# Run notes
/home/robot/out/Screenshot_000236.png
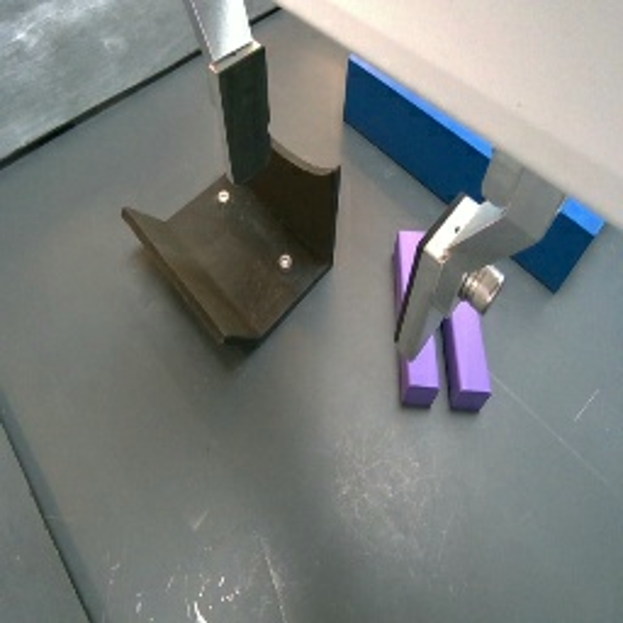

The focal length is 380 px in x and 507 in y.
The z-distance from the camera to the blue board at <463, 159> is 30 centimetres.
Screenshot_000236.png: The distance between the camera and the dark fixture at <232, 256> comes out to 30 centimetres.
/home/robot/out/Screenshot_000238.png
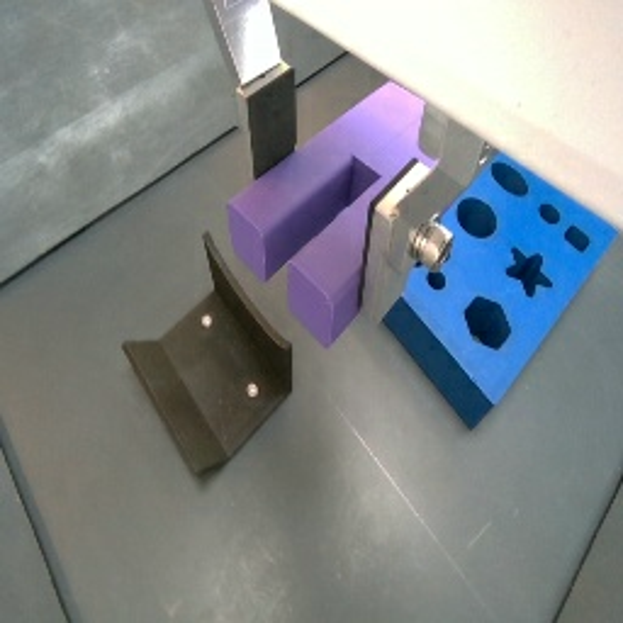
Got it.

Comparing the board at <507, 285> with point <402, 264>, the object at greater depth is the board at <507, 285>.
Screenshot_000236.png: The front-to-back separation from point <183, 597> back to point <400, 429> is 4 centimetres.
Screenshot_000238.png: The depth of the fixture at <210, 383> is 37 centimetres.
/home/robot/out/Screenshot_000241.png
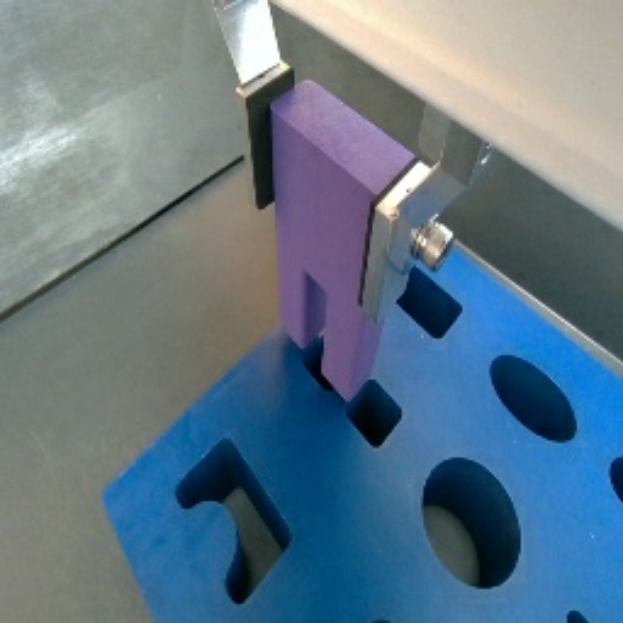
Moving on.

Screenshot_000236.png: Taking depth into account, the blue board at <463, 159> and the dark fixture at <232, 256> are 19 centimetres apart.
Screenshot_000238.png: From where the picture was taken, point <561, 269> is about 38 centimetres away.
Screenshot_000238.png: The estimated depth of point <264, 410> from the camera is 36 centimetres.
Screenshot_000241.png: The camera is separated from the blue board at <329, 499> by 17 centimetres.
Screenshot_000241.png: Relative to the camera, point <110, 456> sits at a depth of 23 centimetres.
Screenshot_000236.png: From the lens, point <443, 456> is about 24 centimetres away.
